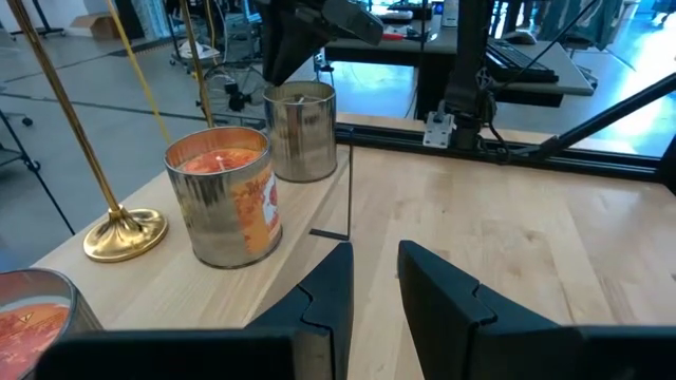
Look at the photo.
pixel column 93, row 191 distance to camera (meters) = 2.11
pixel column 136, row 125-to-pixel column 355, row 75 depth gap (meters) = 0.78
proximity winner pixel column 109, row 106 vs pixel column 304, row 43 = pixel column 304, row 43
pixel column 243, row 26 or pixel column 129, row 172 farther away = pixel column 243, row 26
